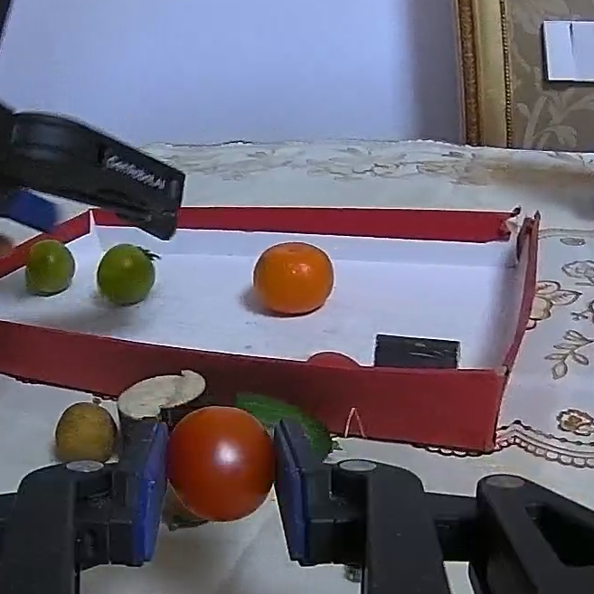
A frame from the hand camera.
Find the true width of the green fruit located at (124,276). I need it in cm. 3.4
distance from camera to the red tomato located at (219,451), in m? 0.122
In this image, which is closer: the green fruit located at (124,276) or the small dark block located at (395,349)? small dark block
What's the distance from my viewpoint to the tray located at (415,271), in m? 0.399
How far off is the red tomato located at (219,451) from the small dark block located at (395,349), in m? 0.144
